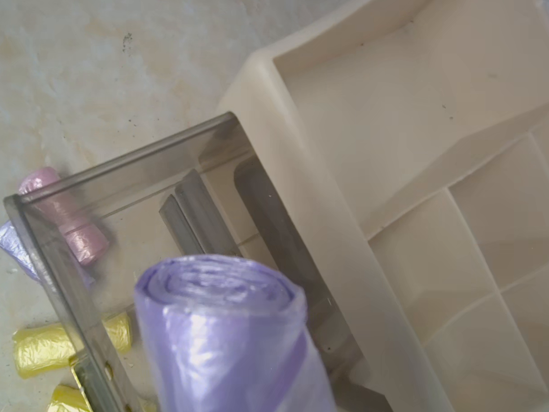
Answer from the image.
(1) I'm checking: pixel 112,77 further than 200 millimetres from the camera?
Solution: yes
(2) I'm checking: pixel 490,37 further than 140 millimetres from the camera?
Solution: yes
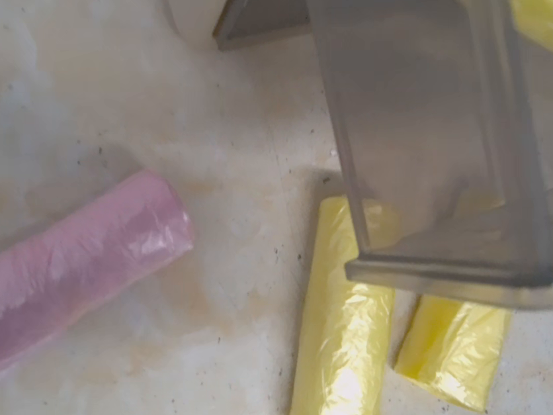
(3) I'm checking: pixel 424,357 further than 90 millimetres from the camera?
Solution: yes
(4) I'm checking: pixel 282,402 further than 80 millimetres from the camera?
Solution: yes
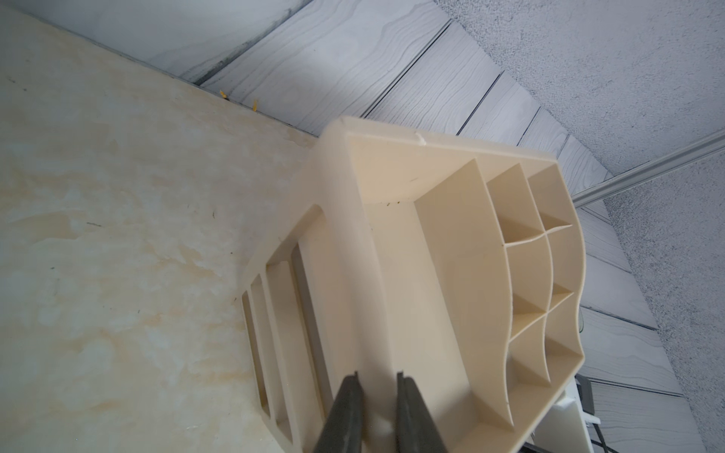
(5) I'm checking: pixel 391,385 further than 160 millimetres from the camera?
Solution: no
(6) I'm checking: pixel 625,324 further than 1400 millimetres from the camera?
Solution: no
